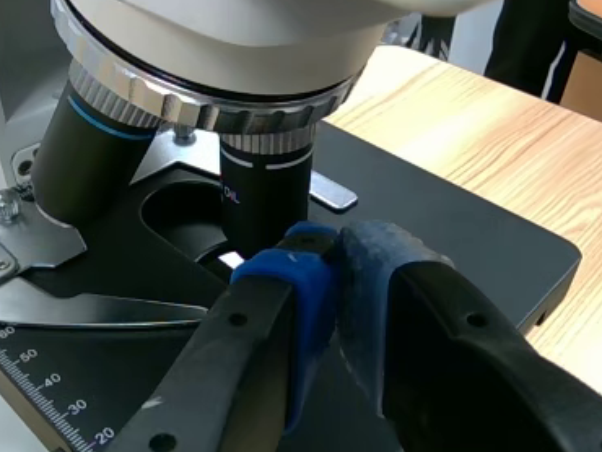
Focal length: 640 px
what depth is the point at <257, 283> at
Reply in plain English.
Answer:
From the viewpoint of this photo, the point at <257, 283> is 10.4 centimetres away.
what depth is the point at <264, 272> at
Reply in plain English.
Answer:
From the viewpoint of this photo, the point at <264, 272> is 10.8 centimetres away.
what depth is the point at <405, 104> at
Reply in plain English.
Answer:
From the viewpoint of this photo, the point at <405, 104> is 63.3 centimetres away.
what depth is the point at <521, 95> at
Reply in plain English.
Answer:
From the viewpoint of this photo, the point at <521, 95> is 66.2 centimetres away.
what depth is the point at <544, 34> at
Reply in plain English.
Answer:
From the viewpoint of this photo, the point at <544, 34> is 143.0 centimetres away.
what depth is the point at <236, 153> at
Reply in plain English.
Answer:
From the viewpoint of this photo, the point at <236, 153> is 14.2 centimetres away.
Tell me how far into the scene the point at <168, 317> sits, measured from the camera. Reply in plain English.
Answer:
The camera's distance to the point at <168, 317> comes out to 15.3 centimetres.
